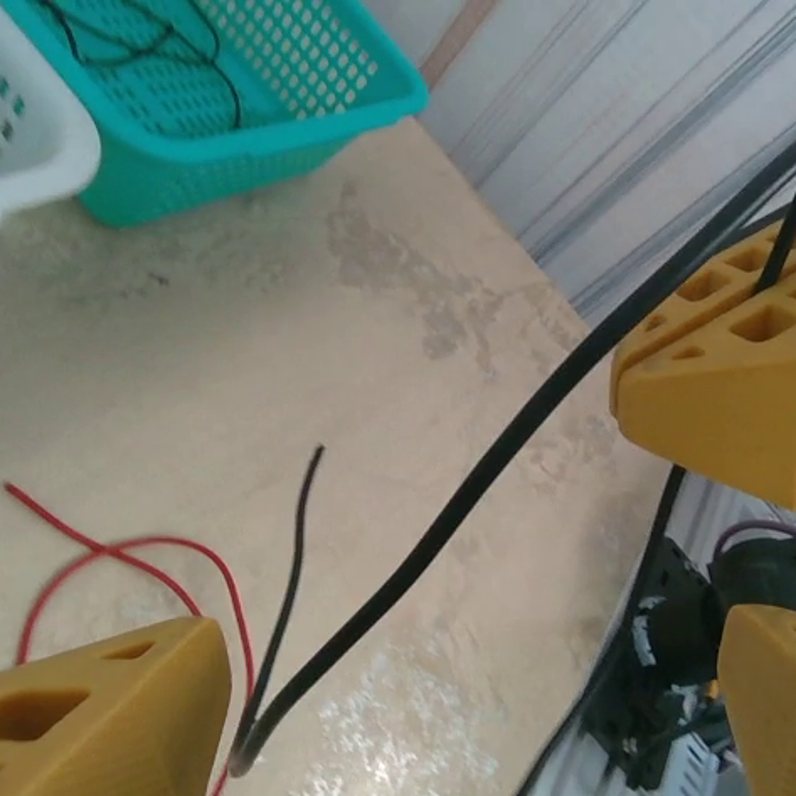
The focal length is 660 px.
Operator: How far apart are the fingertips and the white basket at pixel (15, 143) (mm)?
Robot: 315 millimetres.
